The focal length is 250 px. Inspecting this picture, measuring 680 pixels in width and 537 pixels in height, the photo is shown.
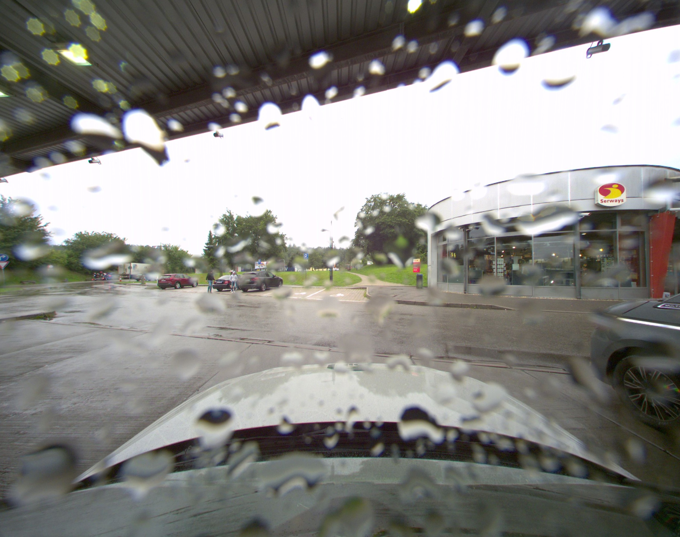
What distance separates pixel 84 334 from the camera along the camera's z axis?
624cm

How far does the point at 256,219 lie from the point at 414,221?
33985 millimetres

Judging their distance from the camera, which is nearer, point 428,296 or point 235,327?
point 235,327

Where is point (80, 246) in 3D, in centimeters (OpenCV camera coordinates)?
(-5450, -409, 5255)

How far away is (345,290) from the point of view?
18.3m

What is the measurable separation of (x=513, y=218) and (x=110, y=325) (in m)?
16.2

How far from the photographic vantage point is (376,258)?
53794mm

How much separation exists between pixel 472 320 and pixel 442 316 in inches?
34.9

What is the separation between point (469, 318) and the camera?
7.62 metres

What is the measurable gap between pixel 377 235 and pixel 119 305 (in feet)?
125

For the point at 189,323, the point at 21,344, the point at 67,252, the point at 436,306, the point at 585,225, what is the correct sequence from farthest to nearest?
the point at 67,252, the point at 585,225, the point at 436,306, the point at 189,323, the point at 21,344

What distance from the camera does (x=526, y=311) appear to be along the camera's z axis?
8.62 meters

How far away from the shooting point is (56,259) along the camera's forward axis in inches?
1816

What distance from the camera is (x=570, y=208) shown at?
10.7 meters

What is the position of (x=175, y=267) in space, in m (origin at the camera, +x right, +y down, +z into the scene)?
(-47.42, 0.21, 71.24)

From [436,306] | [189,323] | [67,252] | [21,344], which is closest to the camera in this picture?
[21,344]

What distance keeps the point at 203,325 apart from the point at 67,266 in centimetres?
6787

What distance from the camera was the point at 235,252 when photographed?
5374 centimetres

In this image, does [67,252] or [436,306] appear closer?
[436,306]

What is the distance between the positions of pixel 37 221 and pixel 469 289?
63842 mm

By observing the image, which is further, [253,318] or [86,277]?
[86,277]

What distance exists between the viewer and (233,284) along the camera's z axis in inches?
783

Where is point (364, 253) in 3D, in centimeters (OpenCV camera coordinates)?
(393, -268, 5045)
